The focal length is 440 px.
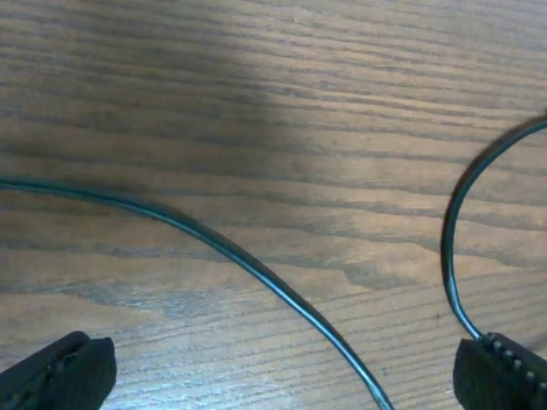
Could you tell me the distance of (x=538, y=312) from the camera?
0.237m

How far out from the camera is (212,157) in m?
0.183

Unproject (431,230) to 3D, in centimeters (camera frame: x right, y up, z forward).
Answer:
(7.9, -1.3, 21.8)

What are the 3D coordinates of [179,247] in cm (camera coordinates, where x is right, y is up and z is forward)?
(-3.6, -1.6, 17.4)

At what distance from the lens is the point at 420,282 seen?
0.694 ft

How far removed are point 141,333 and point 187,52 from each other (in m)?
0.113

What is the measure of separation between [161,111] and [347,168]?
0.282ft

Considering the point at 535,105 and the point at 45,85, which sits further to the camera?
the point at 535,105

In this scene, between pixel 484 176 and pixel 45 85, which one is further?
pixel 484 176

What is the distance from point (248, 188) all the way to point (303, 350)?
0.072 metres

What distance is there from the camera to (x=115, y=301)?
163mm

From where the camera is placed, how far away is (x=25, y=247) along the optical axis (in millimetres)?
155

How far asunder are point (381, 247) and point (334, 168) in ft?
0.141

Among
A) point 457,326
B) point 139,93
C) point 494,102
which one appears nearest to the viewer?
point 139,93

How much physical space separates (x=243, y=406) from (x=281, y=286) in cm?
4.9

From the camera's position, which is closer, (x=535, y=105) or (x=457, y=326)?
(x=457, y=326)

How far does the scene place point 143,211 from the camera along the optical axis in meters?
0.169

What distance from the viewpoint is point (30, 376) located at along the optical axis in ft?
0.247

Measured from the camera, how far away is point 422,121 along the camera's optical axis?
0.225 meters

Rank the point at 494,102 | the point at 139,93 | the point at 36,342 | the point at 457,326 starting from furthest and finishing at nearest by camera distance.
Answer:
the point at 494,102
the point at 457,326
the point at 139,93
the point at 36,342

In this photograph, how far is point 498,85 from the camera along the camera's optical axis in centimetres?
24.8

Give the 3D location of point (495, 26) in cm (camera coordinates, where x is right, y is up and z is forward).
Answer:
(13.1, 10.5, 25.4)
